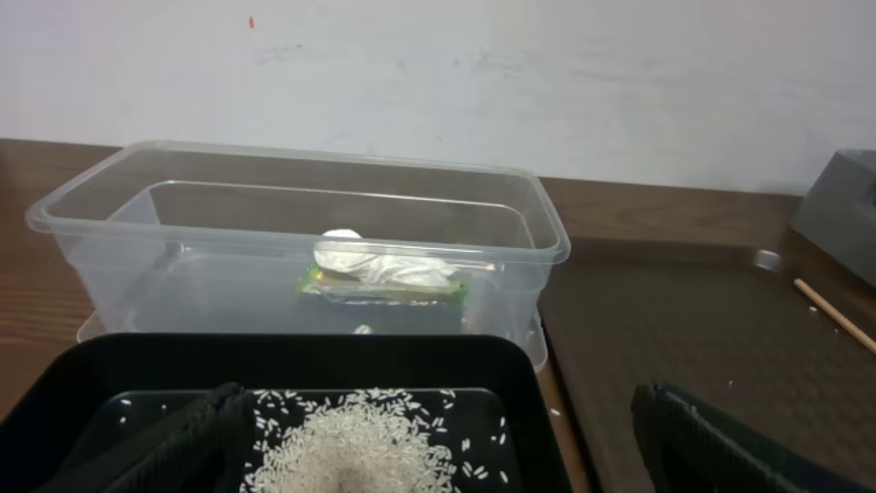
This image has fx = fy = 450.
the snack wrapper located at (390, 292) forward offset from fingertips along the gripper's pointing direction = 165mm.
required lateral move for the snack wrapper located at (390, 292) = Left.
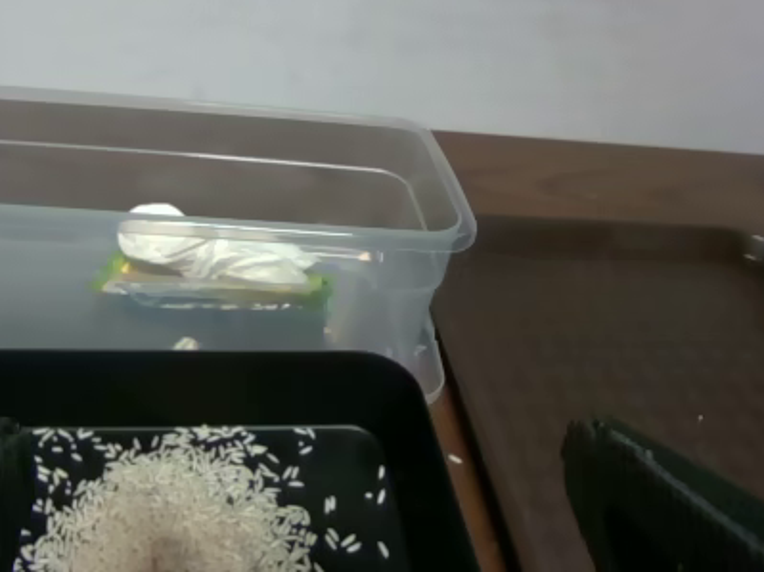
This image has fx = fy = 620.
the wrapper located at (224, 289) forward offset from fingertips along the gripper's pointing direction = 165mm.
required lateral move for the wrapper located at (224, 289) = Left.
